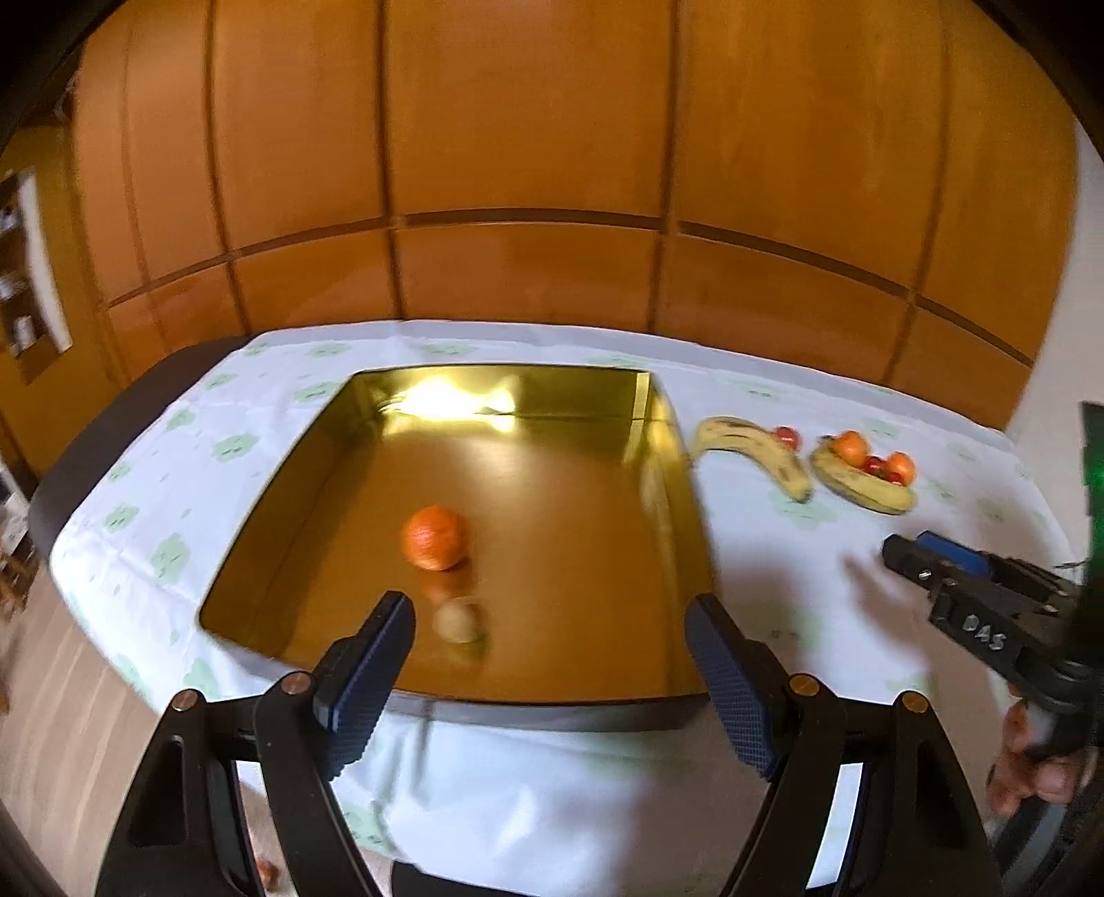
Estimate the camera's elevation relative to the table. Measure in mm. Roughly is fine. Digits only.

225

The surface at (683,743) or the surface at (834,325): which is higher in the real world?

surface at (834,325)

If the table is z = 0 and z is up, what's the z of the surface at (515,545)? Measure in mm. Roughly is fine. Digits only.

0

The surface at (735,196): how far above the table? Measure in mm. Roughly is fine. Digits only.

212

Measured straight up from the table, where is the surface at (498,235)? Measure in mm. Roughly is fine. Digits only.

126

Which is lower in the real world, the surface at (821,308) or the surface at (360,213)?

surface at (821,308)

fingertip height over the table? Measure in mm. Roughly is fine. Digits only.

111

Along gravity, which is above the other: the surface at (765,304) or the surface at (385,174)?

surface at (385,174)

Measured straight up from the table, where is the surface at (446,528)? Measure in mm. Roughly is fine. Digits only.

38

